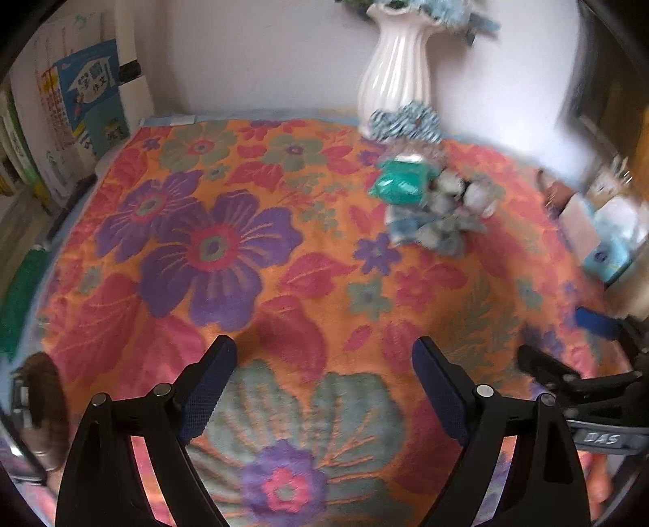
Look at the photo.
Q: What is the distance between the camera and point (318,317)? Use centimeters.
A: About 12.8 cm.
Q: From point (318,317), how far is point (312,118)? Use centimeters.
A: About 26.5 cm.
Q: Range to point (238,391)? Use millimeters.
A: About 102 mm.
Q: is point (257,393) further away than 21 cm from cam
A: Nope.
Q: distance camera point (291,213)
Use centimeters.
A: About 17.3 cm.
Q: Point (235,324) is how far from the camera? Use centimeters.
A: About 12.2 cm.
